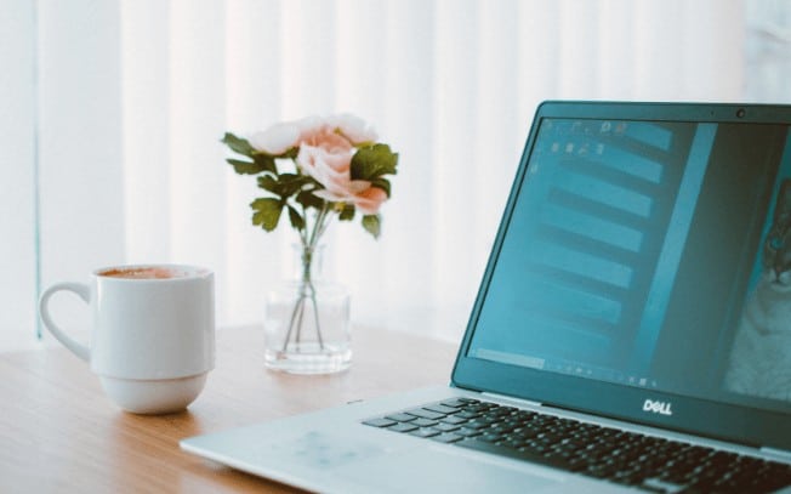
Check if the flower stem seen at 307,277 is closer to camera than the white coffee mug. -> No
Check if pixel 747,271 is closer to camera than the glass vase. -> Yes
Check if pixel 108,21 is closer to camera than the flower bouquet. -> No
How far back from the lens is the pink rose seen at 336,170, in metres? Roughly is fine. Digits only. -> 1.2
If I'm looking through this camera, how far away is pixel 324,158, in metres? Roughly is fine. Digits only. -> 1.2
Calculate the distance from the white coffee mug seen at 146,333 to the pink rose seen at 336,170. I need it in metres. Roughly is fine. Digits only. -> 0.2
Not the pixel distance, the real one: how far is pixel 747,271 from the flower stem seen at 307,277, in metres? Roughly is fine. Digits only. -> 0.4
